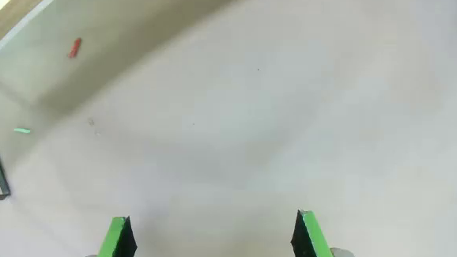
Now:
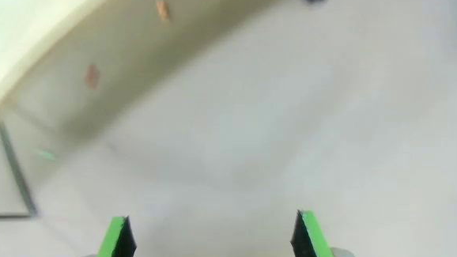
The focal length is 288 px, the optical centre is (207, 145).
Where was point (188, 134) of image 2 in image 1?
[177, 113]
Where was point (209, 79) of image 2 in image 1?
[202, 54]
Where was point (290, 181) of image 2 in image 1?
[286, 169]
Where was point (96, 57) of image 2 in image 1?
[81, 28]
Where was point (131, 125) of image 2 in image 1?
[115, 101]
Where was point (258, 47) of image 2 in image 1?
[257, 23]
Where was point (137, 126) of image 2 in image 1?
[122, 102]
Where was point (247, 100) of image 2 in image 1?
[243, 78]
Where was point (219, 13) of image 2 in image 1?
out of view
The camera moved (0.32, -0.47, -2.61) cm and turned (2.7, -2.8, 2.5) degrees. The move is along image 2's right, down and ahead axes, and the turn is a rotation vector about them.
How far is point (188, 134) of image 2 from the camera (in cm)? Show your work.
In image 1: (177, 113)
Lens distortion: small
Corrected for the turn = (177, 113) rotated by (-2.7, 2.8, -2.5) degrees = (190, 128)
Disparity in y = 128 − 134 = -6 px, too small to triangulate
Depth ≈ 29.2 cm
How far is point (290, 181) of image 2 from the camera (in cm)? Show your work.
In image 1: (286, 169)
Lens distortion: small
Corrected for the turn = (286, 169) rotated by (-2.7, 2.8, -2.5) degrees = (303, 179)
Disparity in x = 303 − 290 = 13 px
Pixels from centre = 303 − 207 = 96 px
Depth = (focal length × move right − pixels from centre × move ahead) ÷ disparity = (288 × 0.32 − 96 × (-2.61)) ÷ 13 = (92.16 − (-250.56)) ÷ 13 = 342.72 ÷ 13 = 26.4 cm
